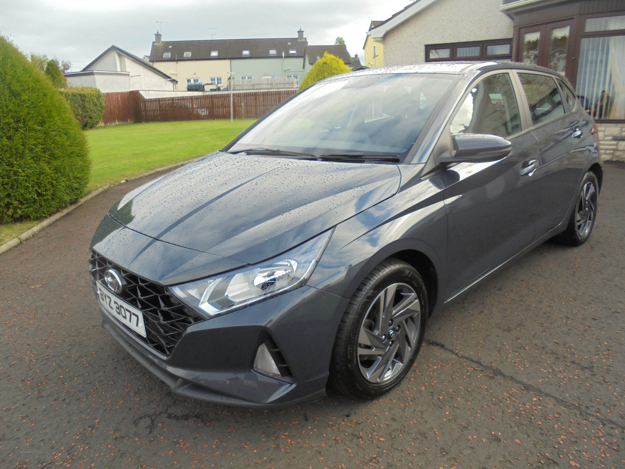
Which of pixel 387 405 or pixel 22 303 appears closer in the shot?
pixel 387 405

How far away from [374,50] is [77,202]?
4154 cm

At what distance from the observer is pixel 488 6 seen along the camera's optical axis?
1289cm

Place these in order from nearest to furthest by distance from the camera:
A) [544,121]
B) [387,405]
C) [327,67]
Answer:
1. [387,405]
2. [544,121]
3. [327,67]

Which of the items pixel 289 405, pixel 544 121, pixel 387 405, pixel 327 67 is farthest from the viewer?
pixel 327 67

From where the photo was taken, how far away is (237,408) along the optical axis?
2457 millimetres

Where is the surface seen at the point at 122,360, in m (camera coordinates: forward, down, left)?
(2.91, 0.77, 1.17)

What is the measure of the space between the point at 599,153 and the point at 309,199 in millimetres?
3596

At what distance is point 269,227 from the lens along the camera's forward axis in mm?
2127

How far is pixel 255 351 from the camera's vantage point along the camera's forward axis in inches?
77.2

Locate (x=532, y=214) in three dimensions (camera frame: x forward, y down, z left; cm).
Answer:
(345, -14, -160)

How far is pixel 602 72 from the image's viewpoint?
10031 millimetres

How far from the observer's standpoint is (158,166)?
1002 centimetres

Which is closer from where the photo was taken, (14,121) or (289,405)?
(289,405)

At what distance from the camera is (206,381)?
201 cm

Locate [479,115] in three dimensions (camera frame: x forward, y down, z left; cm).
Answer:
(306, -77, -108)

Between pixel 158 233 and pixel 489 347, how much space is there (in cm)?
207

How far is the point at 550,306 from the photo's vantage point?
11.3 ft

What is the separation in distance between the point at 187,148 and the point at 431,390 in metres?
12.1

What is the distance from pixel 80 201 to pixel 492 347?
6.45 metres

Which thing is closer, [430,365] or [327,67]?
[430,365]

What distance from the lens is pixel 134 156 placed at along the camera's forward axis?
11.9 m

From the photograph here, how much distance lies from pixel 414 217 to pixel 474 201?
602 mm
